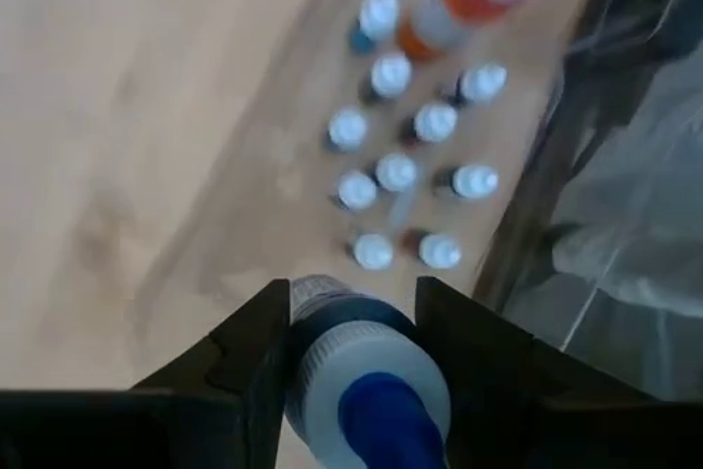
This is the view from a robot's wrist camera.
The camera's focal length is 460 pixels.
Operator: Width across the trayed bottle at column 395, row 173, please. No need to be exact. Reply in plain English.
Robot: Looks like 1 inch.
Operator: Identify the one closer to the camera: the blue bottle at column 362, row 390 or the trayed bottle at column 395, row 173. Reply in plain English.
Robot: The blue bottle is the nearer one.
